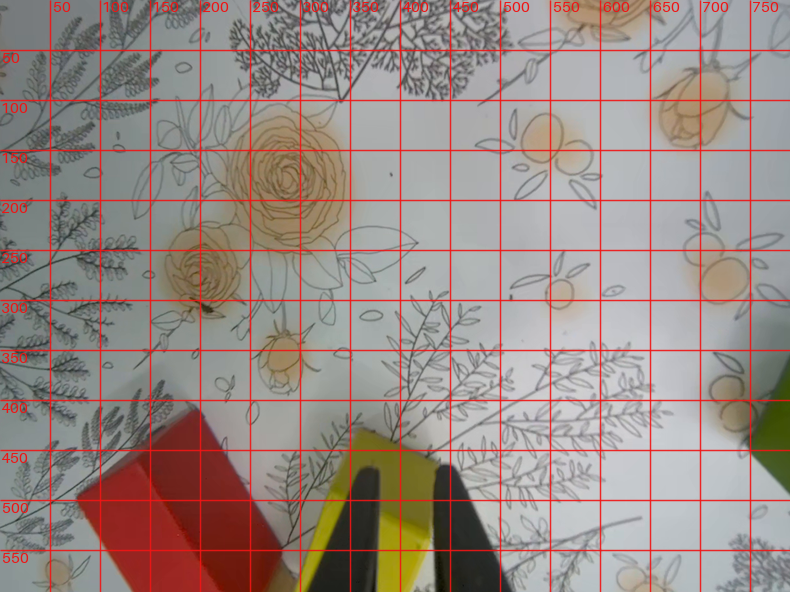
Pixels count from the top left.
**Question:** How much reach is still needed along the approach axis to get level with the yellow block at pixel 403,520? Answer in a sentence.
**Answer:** Ignoring sideways offset, the yellow block at pixel 403,520 is ahead of the fingertips along the gripper's pointing direction by 0.4 in.

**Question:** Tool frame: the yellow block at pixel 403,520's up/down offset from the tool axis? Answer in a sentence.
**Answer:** In end-effector coordinates, the vertical delta from the gripper's pointing axis to the yellow block at pixel 403,520 is 1.1 in down.

